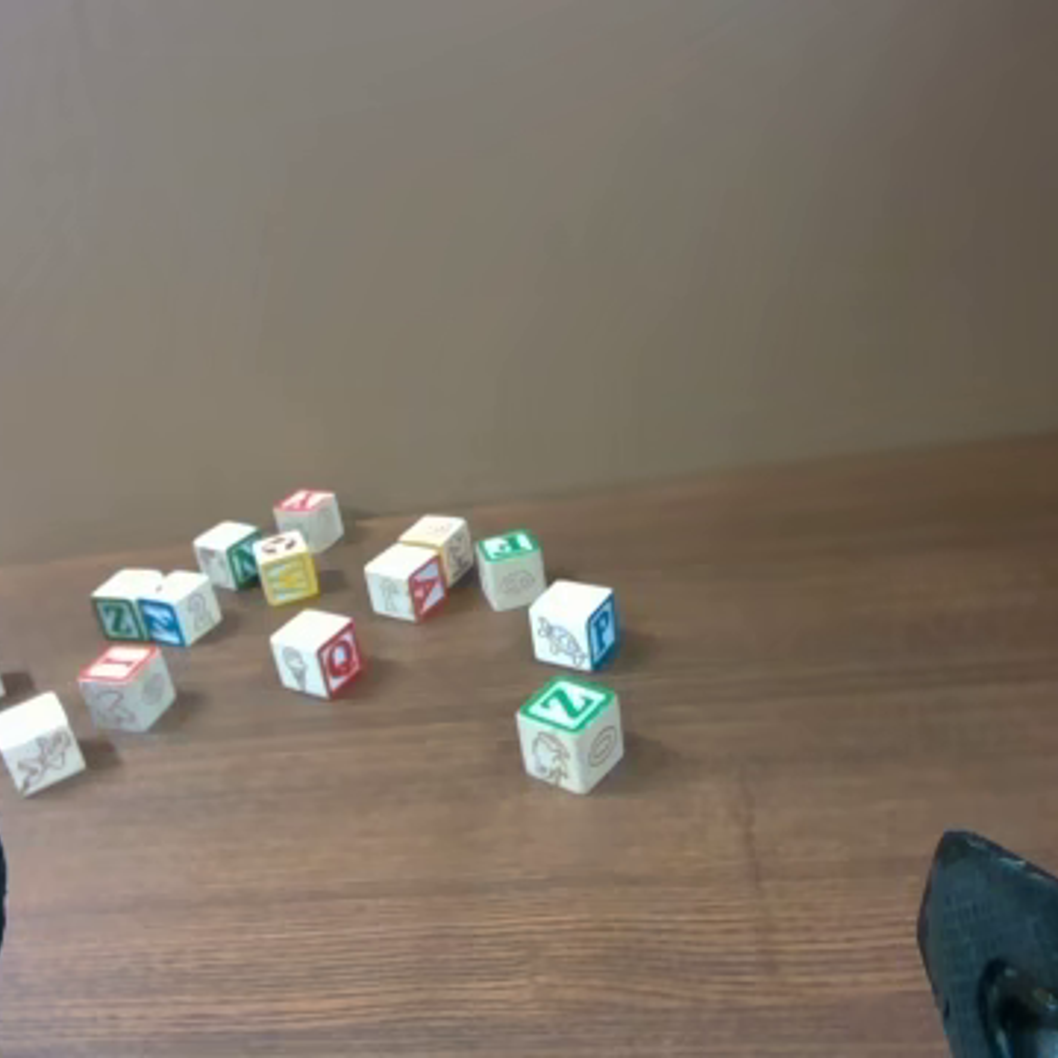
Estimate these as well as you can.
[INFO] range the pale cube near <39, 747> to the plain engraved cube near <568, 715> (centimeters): 23.8
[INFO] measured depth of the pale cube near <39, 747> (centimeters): 42.5
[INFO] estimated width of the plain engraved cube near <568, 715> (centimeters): 3.9
